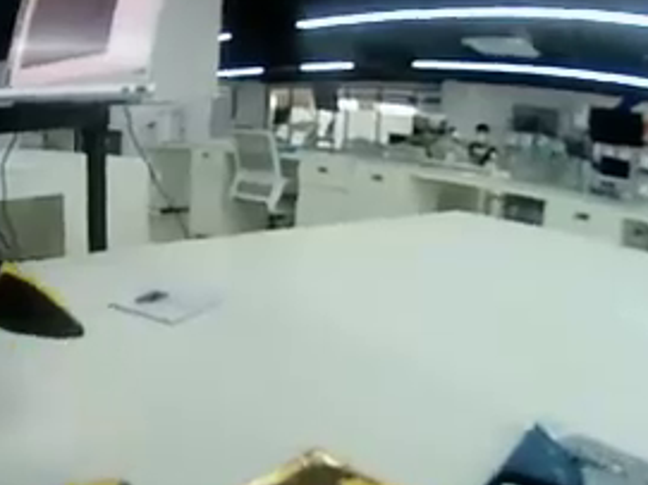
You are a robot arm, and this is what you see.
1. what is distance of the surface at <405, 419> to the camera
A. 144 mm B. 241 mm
B. 241 mm
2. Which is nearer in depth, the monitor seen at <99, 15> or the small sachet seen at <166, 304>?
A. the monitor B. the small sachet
B. the small sachet
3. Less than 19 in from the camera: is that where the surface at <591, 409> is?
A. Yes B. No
A. Yes
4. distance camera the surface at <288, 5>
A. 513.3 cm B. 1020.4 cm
A. 513.3 cm
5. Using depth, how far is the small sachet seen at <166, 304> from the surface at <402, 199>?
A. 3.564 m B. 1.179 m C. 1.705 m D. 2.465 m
D. 2.465 m
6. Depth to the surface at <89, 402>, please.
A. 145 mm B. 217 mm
B. 217 mm
